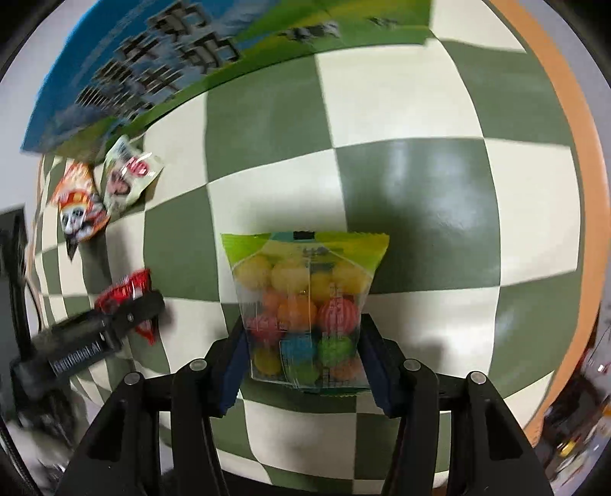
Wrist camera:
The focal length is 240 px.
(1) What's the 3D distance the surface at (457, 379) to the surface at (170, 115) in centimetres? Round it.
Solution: 24
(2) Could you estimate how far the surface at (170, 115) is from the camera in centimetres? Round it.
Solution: 14
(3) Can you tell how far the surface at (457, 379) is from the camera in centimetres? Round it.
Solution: 6
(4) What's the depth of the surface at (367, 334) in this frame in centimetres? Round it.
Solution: 9
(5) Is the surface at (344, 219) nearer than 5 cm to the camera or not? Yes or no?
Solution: no
